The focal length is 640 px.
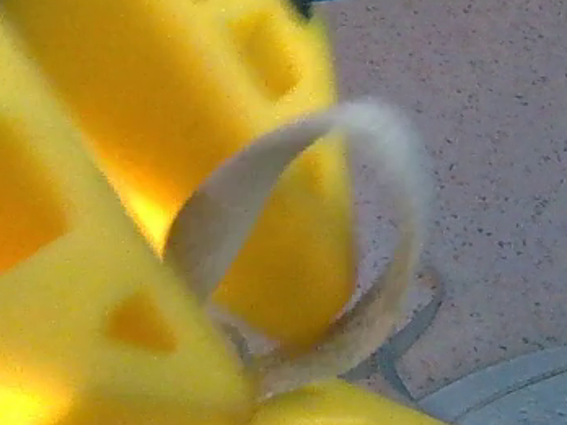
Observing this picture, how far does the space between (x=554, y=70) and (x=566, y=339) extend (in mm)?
193

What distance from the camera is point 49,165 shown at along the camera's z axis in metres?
0.047

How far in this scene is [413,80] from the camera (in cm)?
41.7

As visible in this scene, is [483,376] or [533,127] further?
[533,127]

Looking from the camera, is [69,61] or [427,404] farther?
[427,404]

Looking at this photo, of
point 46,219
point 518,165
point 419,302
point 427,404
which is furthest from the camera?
point 518,165

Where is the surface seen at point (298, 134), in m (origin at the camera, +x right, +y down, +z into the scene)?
(0.001, -0.007, 0.060)

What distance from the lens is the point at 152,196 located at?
74 mm

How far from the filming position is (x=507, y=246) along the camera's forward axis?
1.102 ft

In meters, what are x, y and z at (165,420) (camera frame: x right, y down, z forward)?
(-0.010, 0.017, 0.053)

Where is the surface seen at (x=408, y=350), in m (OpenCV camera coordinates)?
(0.056, 0.063, 0.303)

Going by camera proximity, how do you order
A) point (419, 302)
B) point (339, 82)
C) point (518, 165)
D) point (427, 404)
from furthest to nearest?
point (339, 82) → point (518, 165) → point (419, 302) → point (427, 404)

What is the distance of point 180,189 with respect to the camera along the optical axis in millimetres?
71

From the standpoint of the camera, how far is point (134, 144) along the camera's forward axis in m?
0.071

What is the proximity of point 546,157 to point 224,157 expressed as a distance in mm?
345

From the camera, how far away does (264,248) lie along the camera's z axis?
2.76 inches

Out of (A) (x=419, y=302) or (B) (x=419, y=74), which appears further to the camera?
(B) (x=419, y=74)

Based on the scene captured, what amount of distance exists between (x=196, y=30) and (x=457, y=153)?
332mm

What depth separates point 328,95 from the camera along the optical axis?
0.247 ft

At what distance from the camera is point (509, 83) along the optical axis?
1.348 feet

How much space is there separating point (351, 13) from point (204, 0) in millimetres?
423

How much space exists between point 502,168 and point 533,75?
0.088 metres
